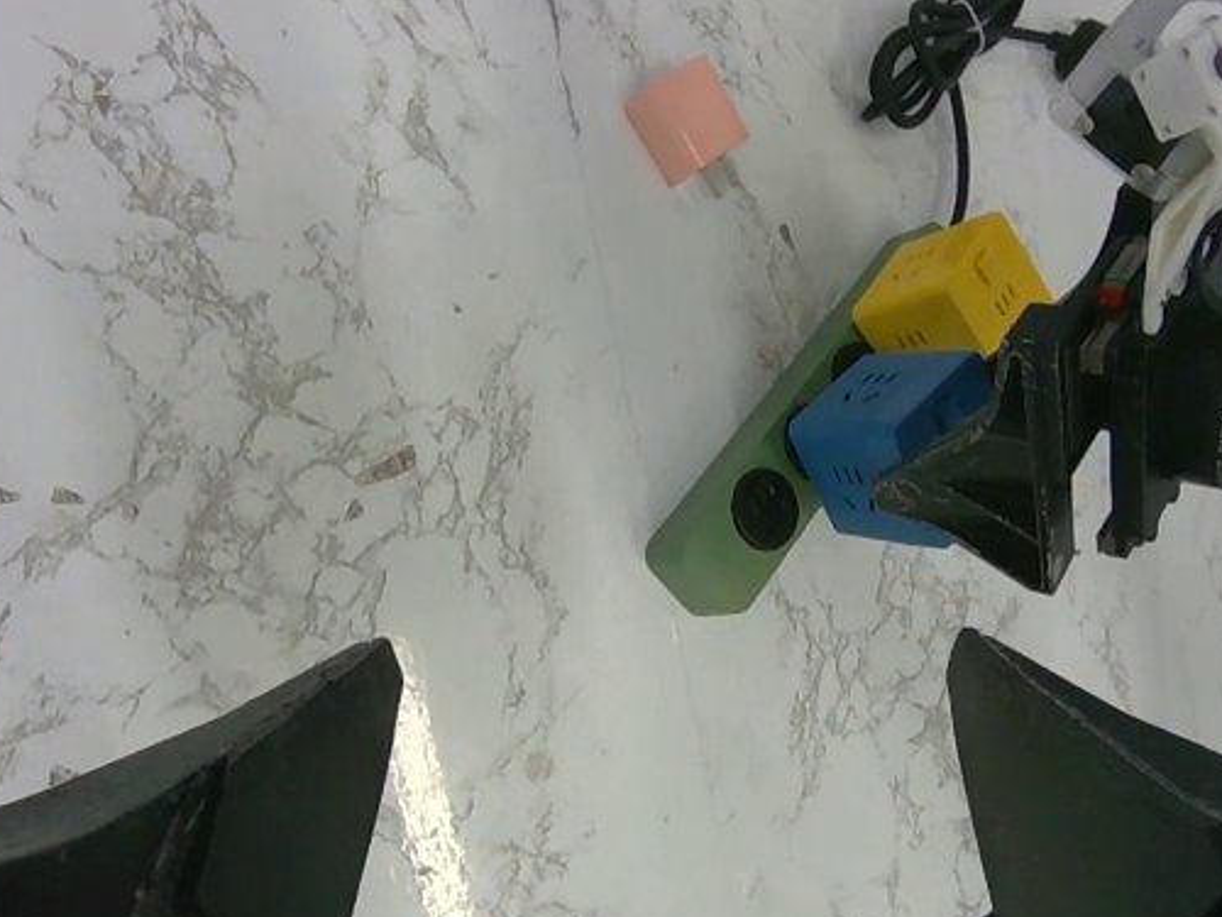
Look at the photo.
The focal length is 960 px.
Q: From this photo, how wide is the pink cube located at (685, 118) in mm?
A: 43 millimeters
